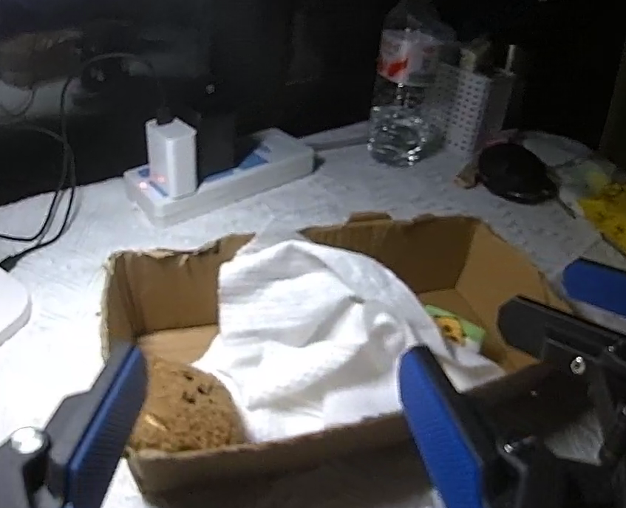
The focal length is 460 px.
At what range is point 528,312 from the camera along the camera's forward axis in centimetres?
14.4

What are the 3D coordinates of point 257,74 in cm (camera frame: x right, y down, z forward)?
(-6.3, -21.1, 50.2)

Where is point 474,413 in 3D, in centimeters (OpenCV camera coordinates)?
(3.6, 3.5, 9.0)

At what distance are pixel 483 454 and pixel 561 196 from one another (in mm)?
531

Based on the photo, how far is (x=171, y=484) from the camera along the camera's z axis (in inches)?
7.51

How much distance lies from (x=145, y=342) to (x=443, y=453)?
0.739ft

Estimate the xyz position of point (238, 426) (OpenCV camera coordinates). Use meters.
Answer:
(-0.034, 0.083, 0.203)

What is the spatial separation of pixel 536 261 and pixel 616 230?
0.129 m

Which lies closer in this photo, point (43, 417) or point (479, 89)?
point (43, 417)

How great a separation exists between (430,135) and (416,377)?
54.5cm

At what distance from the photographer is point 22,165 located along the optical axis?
0.338 meters

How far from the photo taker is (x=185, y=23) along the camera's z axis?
1.297 feet

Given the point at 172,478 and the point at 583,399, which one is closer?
the point at 172,478

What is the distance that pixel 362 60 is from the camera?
1.921 feet

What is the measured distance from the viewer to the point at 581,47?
84.9 cm

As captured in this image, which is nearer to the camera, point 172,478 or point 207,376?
point 172,478

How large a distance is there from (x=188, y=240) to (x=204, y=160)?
0.075m

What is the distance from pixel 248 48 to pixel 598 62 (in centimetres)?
78.8

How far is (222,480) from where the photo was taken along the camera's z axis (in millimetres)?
201

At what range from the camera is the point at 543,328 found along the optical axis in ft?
0.456

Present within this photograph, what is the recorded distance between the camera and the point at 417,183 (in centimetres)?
50.0

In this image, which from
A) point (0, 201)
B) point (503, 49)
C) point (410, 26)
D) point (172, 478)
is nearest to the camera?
point (172, 478)

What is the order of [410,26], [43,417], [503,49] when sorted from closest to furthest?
[43,417] < [410,26] < [503,49]
